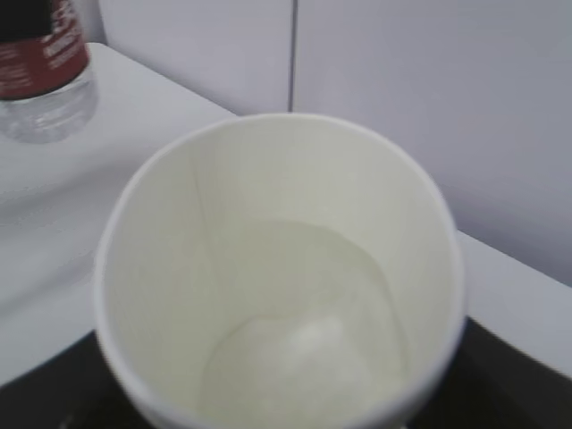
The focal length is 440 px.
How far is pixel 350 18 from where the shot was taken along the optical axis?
0.35 m

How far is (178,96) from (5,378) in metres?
0.37

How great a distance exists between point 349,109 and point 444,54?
0.10 metres

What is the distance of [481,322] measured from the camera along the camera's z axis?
0.866ft

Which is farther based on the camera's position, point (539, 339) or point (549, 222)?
point (549, 222)

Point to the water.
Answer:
(304, 323)

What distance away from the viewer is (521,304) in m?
0.27

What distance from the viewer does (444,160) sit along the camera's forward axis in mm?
345

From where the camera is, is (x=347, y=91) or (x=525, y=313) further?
(x=347, y=91)

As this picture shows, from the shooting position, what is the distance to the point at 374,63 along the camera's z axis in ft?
1.14

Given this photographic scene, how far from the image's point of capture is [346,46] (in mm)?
361

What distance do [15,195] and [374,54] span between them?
0.32 meters

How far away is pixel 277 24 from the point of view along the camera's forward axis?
1.313 feet

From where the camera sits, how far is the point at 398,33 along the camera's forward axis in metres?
0.32

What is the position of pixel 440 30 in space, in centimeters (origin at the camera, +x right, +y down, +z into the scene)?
(10.4, -11.5, 30.2)

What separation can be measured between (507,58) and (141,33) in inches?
18.63

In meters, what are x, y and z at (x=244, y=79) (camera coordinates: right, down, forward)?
(-0.047, -0.127, 0.471)
